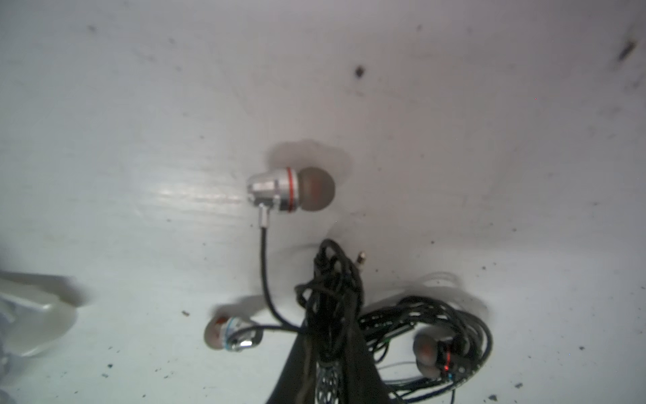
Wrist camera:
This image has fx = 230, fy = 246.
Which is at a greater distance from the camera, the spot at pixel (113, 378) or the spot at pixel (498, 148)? the spot at pixel (113, 378)
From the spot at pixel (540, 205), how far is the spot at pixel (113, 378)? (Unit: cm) 19.9 centimeters
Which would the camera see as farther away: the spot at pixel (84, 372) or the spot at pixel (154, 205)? the spot at pixel (84, 372)
